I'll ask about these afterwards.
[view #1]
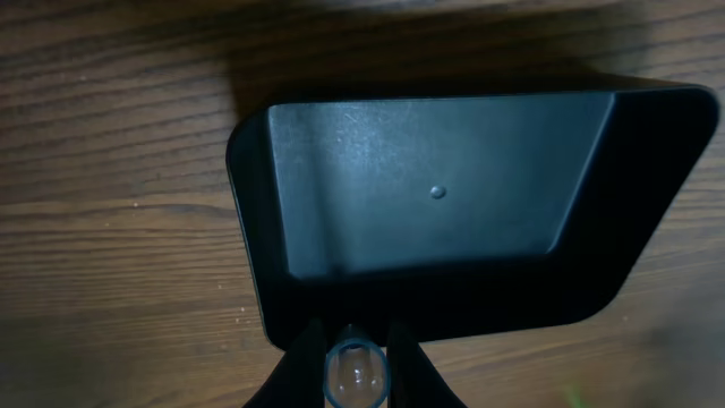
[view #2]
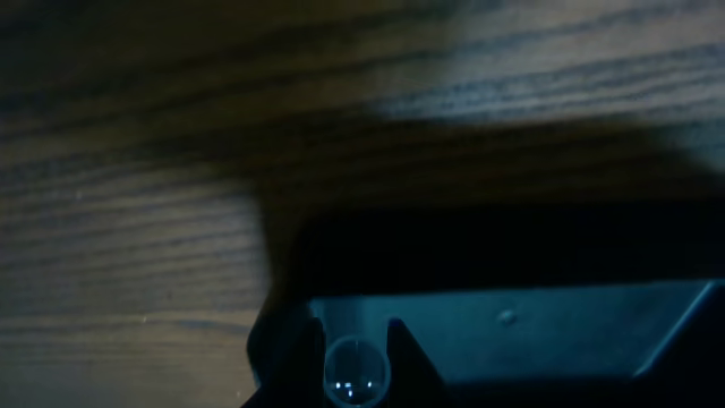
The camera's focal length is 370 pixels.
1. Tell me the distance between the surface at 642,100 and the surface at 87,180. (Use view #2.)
Somewhere around 0.165 meters.
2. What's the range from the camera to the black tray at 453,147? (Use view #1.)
It's 0.176 meters away.
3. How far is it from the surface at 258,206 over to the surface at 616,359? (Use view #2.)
0.173 meters
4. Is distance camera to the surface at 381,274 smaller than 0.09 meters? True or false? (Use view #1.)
false
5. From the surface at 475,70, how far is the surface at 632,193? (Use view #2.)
I'd say 0.073 meters.
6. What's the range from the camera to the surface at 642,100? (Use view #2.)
Maybe 0.105 meters.
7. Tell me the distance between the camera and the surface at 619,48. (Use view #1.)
The depth is 0.163 meters.
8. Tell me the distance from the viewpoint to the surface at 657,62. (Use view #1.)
0.170 meters from the camera.
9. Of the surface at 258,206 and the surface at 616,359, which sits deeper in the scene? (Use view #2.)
The surface at 616,359, it's more distant.
